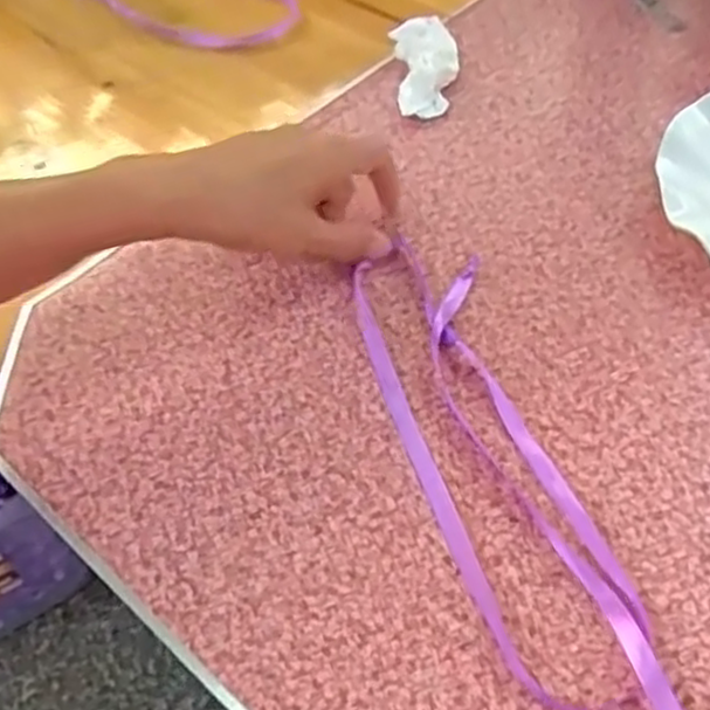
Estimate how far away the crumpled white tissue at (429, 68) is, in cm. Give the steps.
Endpoints: (421, 16), (431, 120)
Physical size ≈ 7.4 cm
Size in pixels = √((431 - 421)² + (120 - 16)²) = 104 px
Focal length ≈ 820 px
Distance from the camera = focal length · physical size / size in pixels = 820 · 7.4 / 104 = 58.3 cm
